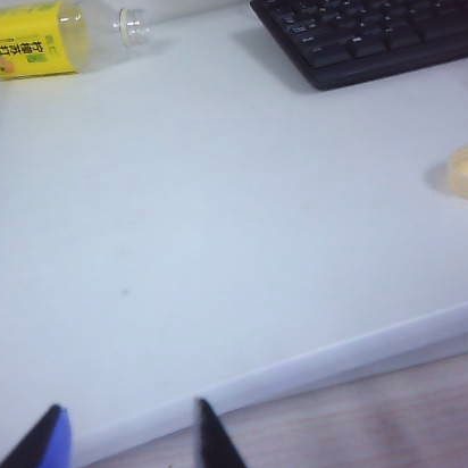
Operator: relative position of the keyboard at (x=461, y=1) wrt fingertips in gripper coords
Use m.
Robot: Right: 0.209 meters, up: 0.030 meters, forward: 0.341 meters.
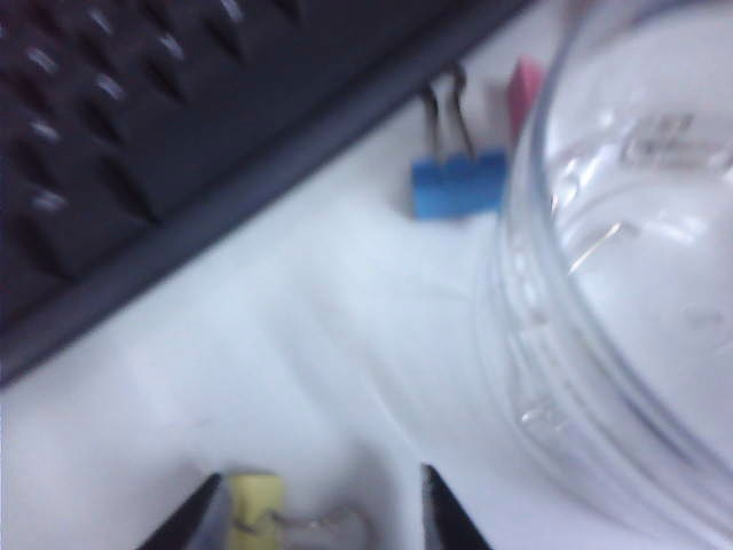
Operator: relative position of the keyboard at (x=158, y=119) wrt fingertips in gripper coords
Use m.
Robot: Left: 0.047 meters, up: 0.050 meters, forward: 0.071 meters.
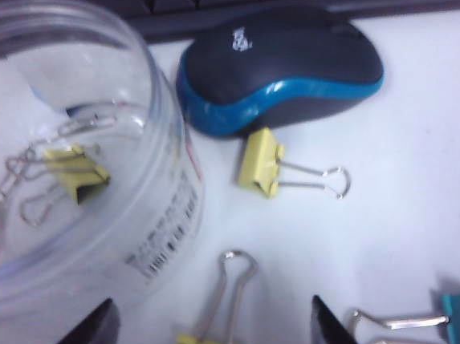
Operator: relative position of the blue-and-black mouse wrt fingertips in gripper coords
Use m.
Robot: Right: 0.018 meters, up: 0.036 meters, forward: 0.084 meters.
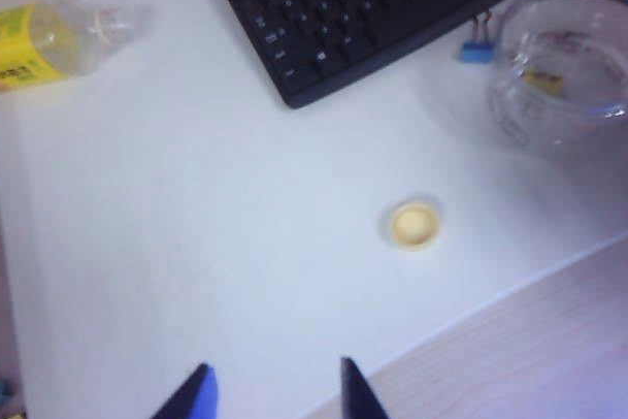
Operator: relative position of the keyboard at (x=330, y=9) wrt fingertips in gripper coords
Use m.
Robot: Right: 0.011 meters, up: 0.021 meters, forward: 0.335 meters.
